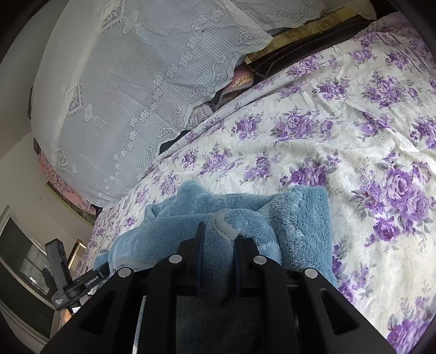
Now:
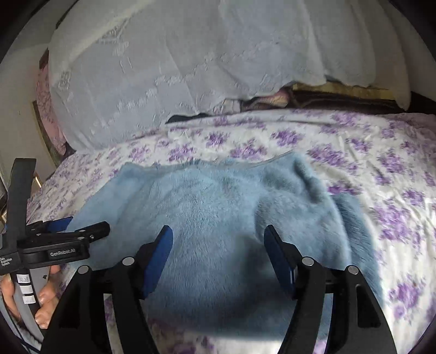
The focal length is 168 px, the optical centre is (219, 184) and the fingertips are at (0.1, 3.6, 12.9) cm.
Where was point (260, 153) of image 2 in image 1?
[227, 156]
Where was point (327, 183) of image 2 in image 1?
[290, 168]
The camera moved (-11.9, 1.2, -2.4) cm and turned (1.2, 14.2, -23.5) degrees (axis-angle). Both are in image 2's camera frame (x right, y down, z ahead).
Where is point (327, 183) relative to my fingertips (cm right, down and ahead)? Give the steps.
Same point in image 1: (290, 168)
Lens distortion: too large to triangulate
Estimated depth: about 20.1 cm
Right of the camera: about 15.2 cm
Down from the camera: about -0.3 cm
Offset = (right, down, depth) - fingertips = (15.2, -0.3, 20.1) - (0.1, 3.6, 12.9) = (15.1, -3.9, 7.2) cm
Between the fingers? no
